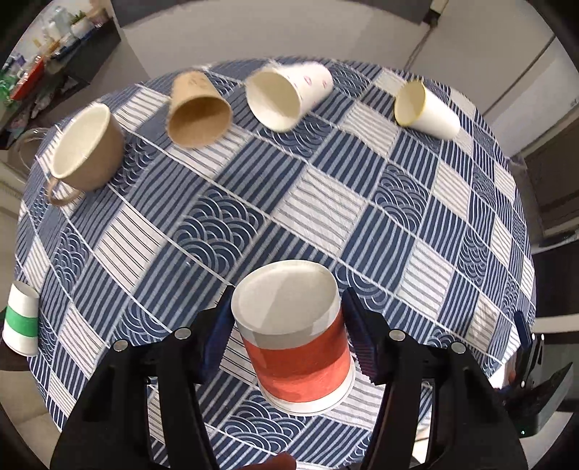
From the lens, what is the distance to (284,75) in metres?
0.169

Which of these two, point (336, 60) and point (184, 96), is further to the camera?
point (336, 60)

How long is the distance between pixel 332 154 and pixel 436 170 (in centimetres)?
16.1

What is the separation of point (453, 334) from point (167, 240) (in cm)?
35.0

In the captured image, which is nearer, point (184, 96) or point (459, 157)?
point (184, 96)

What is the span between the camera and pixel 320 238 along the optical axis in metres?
0.214

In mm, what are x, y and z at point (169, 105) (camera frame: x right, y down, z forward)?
(-163, -178, 235)

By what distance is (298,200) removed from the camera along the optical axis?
8.69 inches

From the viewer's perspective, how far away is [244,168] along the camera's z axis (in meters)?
0.223

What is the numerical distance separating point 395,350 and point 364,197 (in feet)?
0.622

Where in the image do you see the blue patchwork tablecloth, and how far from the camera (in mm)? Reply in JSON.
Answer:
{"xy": [326, 202], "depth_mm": 224}

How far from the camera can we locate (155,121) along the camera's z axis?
226mm

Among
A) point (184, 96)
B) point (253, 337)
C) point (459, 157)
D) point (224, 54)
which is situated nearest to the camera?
point (253, 337)

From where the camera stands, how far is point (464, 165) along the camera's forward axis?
273 mm

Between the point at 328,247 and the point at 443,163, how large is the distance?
0.232m

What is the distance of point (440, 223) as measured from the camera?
0.776 feet

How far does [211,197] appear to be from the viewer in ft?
0.697

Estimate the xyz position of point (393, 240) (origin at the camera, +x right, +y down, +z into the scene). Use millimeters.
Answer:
(112, 5, 223)
